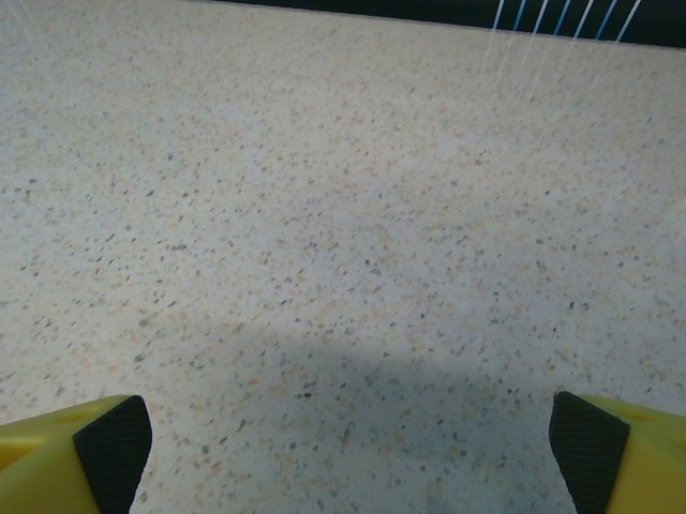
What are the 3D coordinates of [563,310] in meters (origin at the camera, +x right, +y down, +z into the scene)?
(0.105, 0.023, 0.200)

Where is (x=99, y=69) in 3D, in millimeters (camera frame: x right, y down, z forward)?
(-190, -149, 322)

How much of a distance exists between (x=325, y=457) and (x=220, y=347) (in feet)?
0.215

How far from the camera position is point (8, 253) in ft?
0.699

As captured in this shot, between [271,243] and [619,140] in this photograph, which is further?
[619,140]

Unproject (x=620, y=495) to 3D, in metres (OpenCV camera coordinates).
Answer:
(0.048, 0.040, 0.072)

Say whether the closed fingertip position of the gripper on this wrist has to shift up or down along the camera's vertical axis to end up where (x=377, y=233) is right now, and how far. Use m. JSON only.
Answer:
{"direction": "up", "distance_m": 0.049}

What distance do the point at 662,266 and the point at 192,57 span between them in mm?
354

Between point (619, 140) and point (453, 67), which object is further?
point (453, 67)

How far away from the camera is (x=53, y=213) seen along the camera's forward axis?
23.0 centimetres

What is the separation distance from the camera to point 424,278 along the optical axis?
209 millimetres

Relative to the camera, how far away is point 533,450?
16.2cm

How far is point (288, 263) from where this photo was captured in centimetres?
21.3

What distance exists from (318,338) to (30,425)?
0.400 feet

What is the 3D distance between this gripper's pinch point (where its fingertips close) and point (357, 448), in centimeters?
7.8

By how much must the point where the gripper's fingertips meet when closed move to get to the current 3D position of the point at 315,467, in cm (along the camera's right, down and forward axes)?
(-1.2, 4.3, 6.4)

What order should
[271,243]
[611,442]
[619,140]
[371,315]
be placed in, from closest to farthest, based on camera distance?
[611,442] < [371,315] < [271,243] < [619,140]

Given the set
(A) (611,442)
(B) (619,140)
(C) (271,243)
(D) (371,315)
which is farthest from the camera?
(B) (619,140)

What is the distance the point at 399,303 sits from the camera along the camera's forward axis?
201 mm

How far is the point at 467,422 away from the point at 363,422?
1.65 inches

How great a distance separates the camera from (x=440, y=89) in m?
0.315

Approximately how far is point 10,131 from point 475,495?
1.118 feet

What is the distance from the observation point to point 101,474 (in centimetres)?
7.7

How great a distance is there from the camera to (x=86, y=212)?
231mm

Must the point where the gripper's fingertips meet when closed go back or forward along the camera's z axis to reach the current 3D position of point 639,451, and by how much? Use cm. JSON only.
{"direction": "back", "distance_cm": 2.6}

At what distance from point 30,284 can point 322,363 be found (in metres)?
0.149
